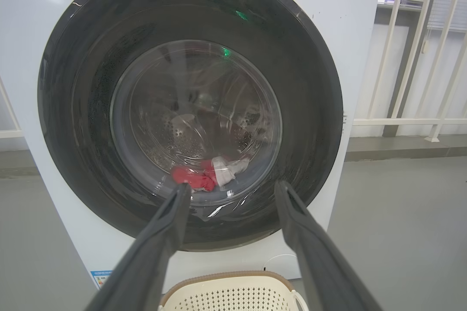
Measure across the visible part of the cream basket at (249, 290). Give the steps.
Physical size ≈ 27.4 cm
Edge pixels: (168, 290), (295, 290)
Apparent size = 295 - 168 = 127 px
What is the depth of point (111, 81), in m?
0.317
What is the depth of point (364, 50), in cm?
34.6
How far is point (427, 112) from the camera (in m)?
1.527
